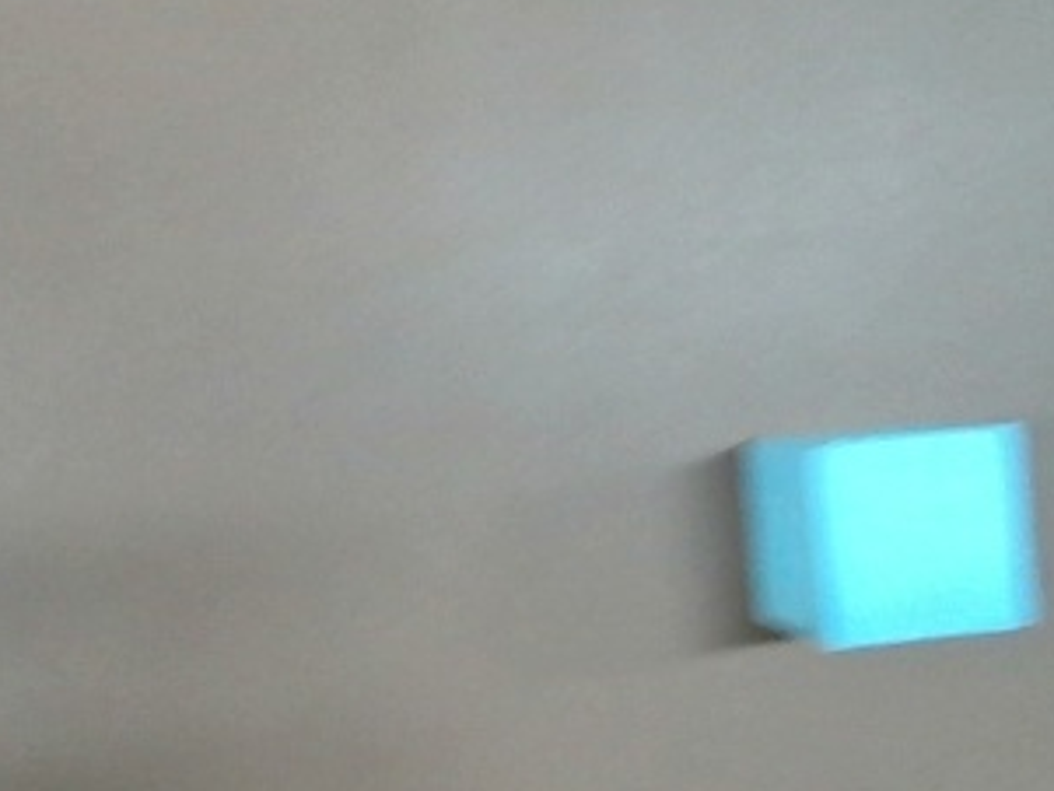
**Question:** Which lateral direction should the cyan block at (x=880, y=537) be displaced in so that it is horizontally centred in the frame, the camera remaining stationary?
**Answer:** left

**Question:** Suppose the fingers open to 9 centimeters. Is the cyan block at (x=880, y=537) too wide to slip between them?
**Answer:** no

